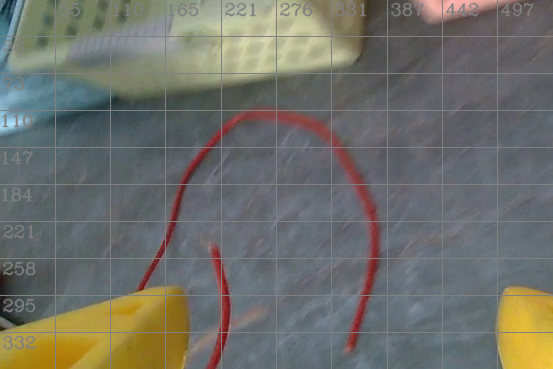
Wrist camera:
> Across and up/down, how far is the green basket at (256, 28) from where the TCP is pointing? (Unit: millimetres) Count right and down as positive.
-41, -27
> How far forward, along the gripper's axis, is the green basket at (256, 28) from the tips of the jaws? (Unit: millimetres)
145
